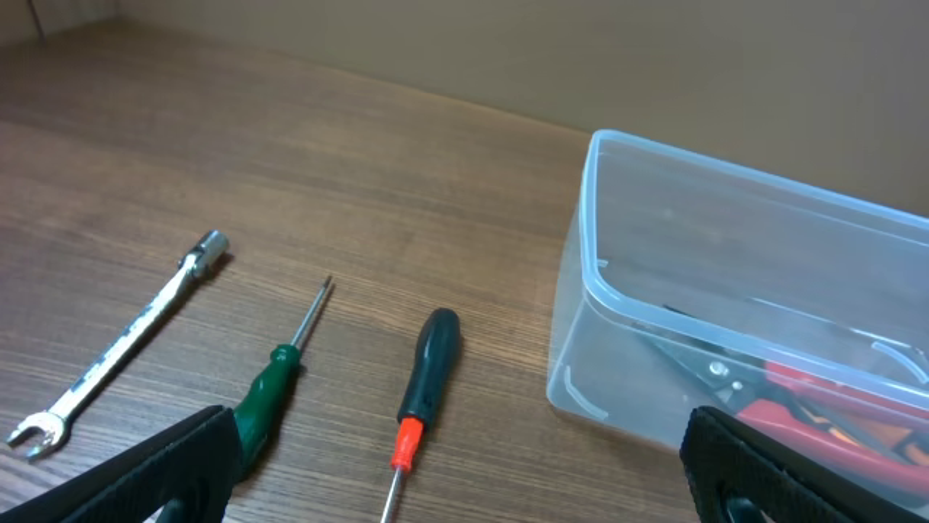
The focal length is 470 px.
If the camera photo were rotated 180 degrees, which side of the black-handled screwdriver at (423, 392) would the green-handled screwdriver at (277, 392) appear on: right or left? right
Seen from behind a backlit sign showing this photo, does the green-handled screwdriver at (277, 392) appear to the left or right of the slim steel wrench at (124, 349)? left
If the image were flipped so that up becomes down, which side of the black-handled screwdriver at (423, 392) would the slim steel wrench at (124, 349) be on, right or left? left
